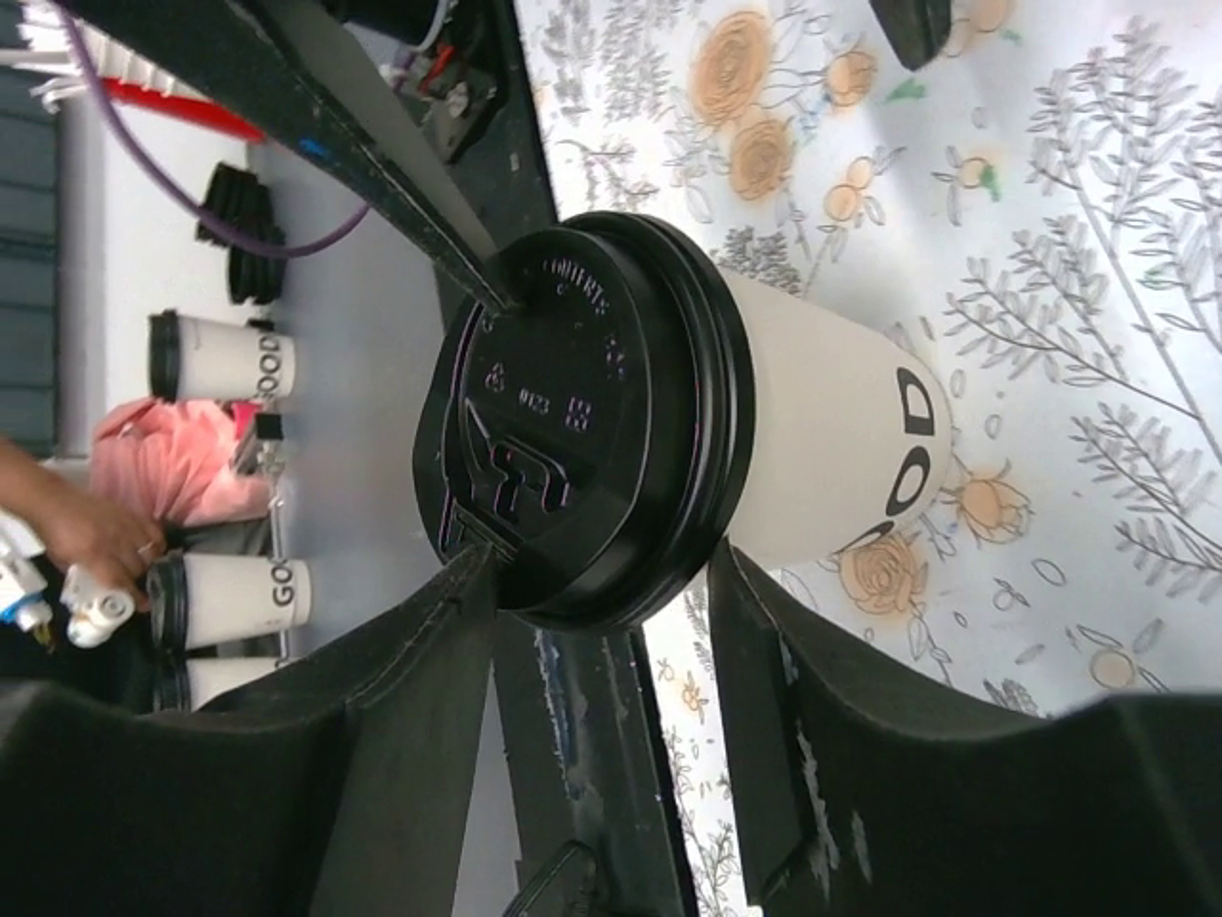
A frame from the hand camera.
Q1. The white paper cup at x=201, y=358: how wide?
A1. 0.072 m

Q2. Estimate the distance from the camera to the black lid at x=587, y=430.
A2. 0.139 m

